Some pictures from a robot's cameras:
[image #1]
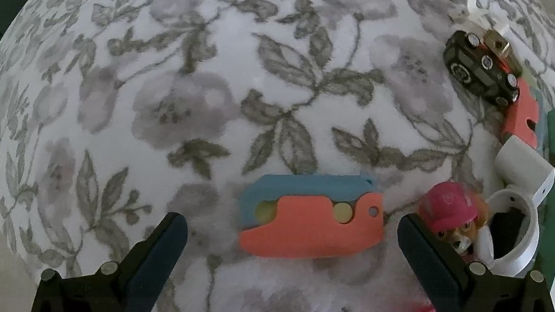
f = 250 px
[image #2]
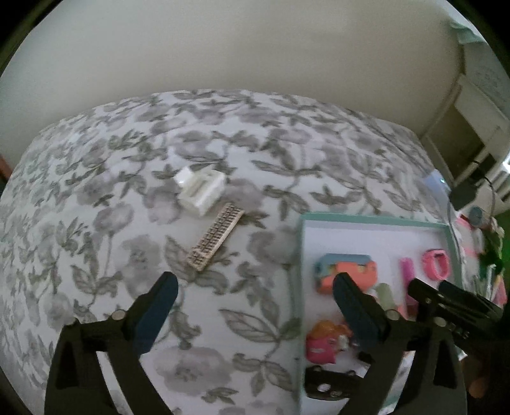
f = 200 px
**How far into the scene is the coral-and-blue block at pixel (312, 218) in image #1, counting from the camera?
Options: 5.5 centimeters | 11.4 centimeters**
11.4 centimeters

